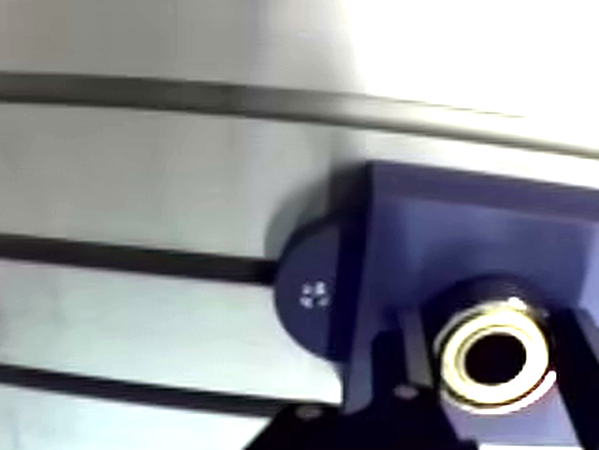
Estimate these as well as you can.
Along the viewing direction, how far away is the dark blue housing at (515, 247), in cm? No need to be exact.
17 cm
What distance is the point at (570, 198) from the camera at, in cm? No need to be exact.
18 cm
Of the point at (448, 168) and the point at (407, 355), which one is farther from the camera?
the point at (448, 168)
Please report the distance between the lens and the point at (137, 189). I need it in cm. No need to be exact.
20 cm
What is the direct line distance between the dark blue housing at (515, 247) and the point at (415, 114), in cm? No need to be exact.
4 cm
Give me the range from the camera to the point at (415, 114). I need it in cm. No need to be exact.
19 cm
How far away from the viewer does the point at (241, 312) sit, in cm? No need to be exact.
21 cm
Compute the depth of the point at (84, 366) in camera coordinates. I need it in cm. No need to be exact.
22 cm
